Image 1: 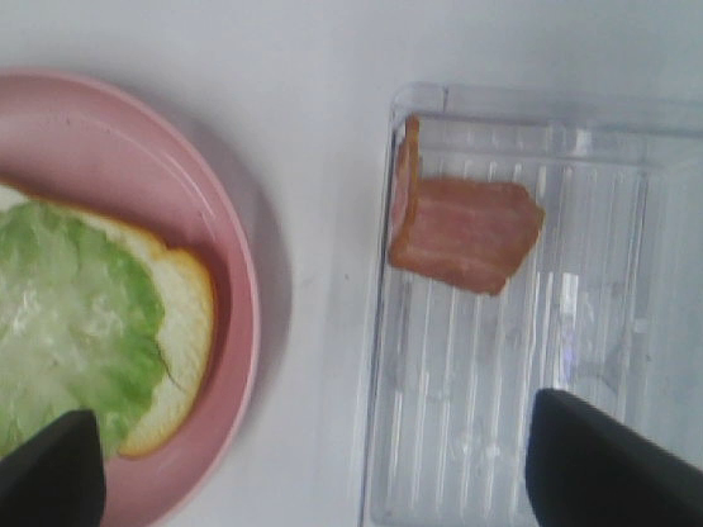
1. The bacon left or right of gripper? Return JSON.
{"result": "right"}
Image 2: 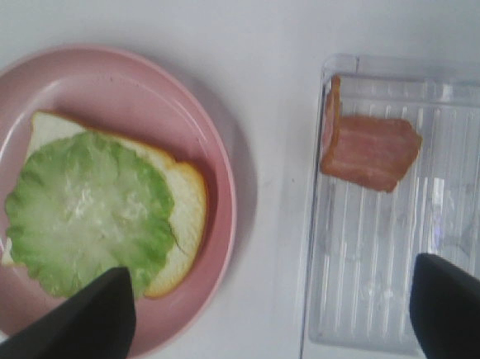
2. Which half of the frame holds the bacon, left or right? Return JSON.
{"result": "right"}
